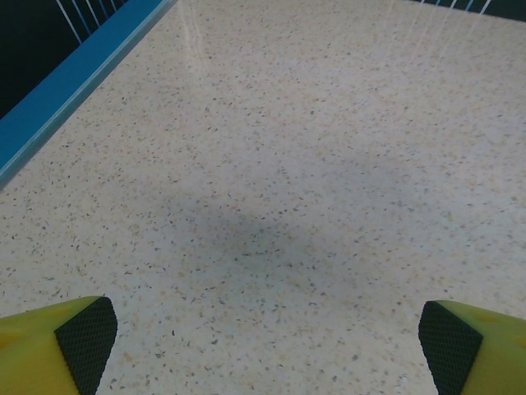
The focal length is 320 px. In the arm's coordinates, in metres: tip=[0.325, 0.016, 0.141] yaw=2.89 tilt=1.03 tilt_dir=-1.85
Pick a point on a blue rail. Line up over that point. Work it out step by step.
Blue rail: at (75, 82)
Spot straight below the gripper: (259, 358)
Error right in the picture ≈ -0.205 m
Error up in the picture ≈ 0.264 m
Picture right, in the arm's axes = (cos(yaw), sin(yaw)) = (cos(2.89), sin(2.89)) = (-0.969, 0.249)
Picture up, in the arm's axes = (-sin(yaw), cos(yaw)) = (-0.249, -0.969)
Move = error right × picture right + error up × picture up = -0.205 × (-0.969, 0.249) + 0.264 × (-0.249, -0.969) = (0.133, -0.307) m
Target = tip + move = (0.325, 0.016) + (0.133, -0.307) = (0.458, -0.291) m
Distance to move = √(0.133² + (-0.307)²) = 0.335 m
Already lined up (within 0.02 m)? 0.335 ≥ 0.02, so no
